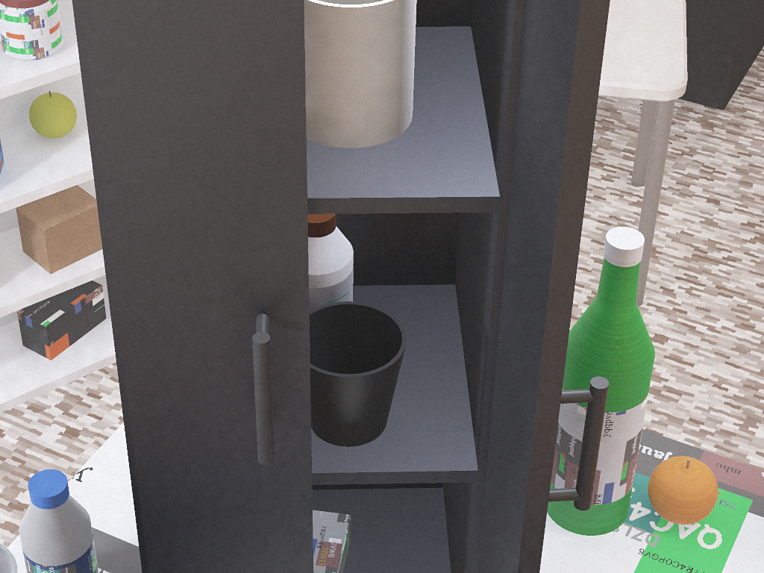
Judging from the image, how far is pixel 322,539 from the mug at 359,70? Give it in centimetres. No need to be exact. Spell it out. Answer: Fifty centimetres
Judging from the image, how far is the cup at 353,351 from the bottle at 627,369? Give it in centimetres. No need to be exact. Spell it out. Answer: Twenty-six centimetres
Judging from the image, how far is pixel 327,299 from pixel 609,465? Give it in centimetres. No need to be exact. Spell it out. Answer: Thirty-three centimetres
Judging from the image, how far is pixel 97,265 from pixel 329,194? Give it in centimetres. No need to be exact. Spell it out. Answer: One hundred sixty-two centimetres
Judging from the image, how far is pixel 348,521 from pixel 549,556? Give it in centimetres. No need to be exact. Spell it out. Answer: Eighteen centimetres
